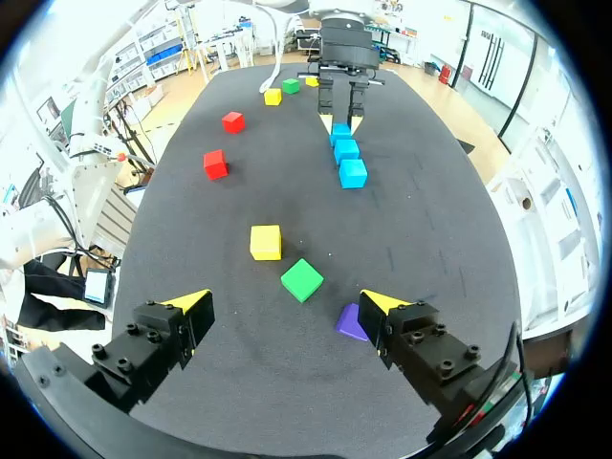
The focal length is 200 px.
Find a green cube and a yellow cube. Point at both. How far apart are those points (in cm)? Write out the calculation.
Green cube: pixel (302, 279), depth ~ 18.7 cm
Yellow cube: pixel (264, 236), depth ~ 21.0 cm
Offset across the image ~ 5.6 cm
Depth offset = 21.0 - 18.7 = 2.3 cm
Distance = sqrt(offset across the image**2 + depth offset**2) = sqrt(5.6**2 + 2.3**2) = 6.1 cm
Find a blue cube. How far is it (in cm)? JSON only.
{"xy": [354, 172], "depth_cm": 25.1}
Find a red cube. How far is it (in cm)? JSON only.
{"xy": [215, 166], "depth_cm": 27.5}
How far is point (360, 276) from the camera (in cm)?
21.5
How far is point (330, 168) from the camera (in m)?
0.29
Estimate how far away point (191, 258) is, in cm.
23.2
